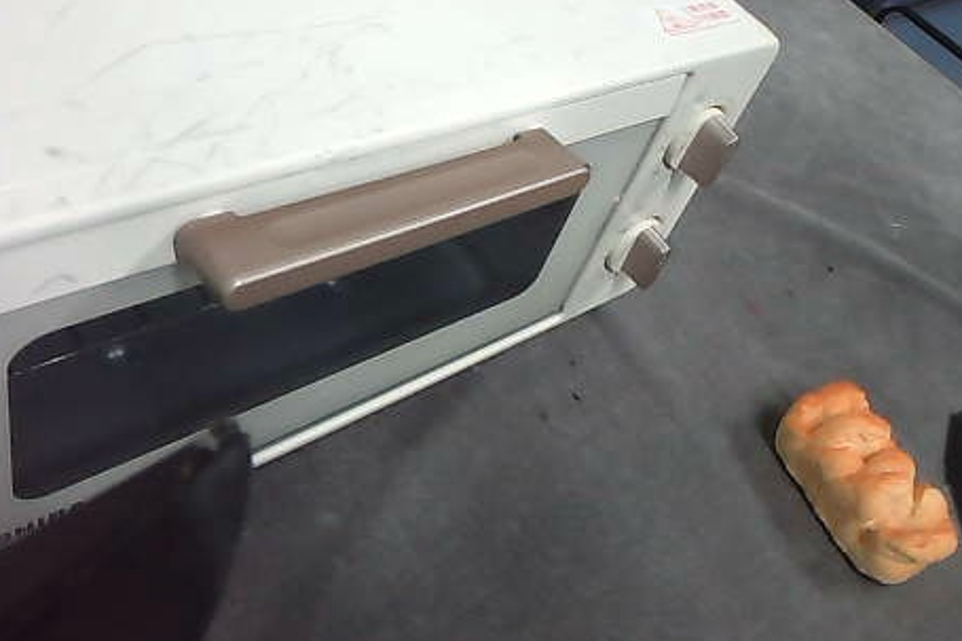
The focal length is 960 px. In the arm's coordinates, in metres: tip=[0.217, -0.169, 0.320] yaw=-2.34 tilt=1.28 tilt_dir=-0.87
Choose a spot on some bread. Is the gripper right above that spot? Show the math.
Bread: at (865, 479)
Spot straight below the gripper: below the image
Error right in the image ≈ 0.220 m
Error up in the image ≈ 0.224 m
Image right, in the arm's axes = (cos(yaw), sin(yaw)) = (cos(-2.34), sin(-2.34)) = (-0.696, -0.718)
Image up, in the arm's axes = (-sin(yaw), cos(yaw)) = (0.718, -0.696)
Move = error right × image right + error up × image up = 0.220 × (-0.696, -0.718) + 0.224 × (0.718, -0.696) = (0.008, -0.314) m
Goal = tip + move = (0.217, -0.169) + (0.008, -0.314) = (0.225, -0.483) m
Distance to move = √(0.008² + (-0.314)²) = 0.314 m
Lined up (within 0.02 m)? 0.314 ≥ 0.02, so no
